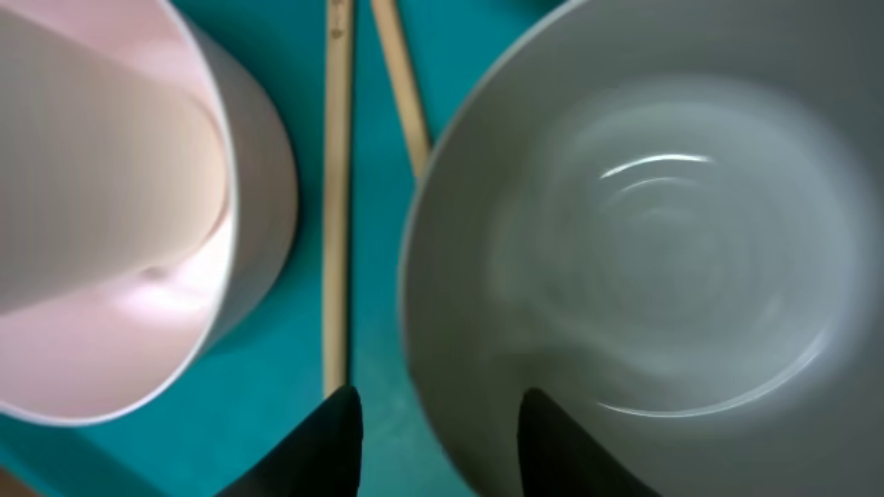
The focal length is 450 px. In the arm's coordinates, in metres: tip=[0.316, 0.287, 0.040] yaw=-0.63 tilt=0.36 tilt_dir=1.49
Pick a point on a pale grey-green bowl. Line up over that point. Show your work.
Pale grey-green bowl: pixel (663, 262)
Spot straight below the gripper: (437, 411)
Offset right in the picture ≈ 0.054 m
Offset up in the picture ≈ 0.028 m
Picture right, in the arm's axes = (cos(yaw), sin(yaw)) = (cos(-0.63), sin(-0.63)) = (0.808, -0.589)
Picture up, in the arm's axes = (-sin(yaw), cos(yaw)) = (0.589, 0.808)
Move = offset right × picture right + offset up × picture up = 0.054 × (0.808, -0.589) + 0.028 × (0.589, 0.808) = (0.060, -0.009) m
Target = tip + move = (0.316, 0.287) + (0.060, -0.009) = (0.376, 0.278) m
Length of the move = √(0.060² + (-0.009)²) = 0.061 m
Lined up before the move (within 0.02 m)? 0.061 ≥ 0.02, so no
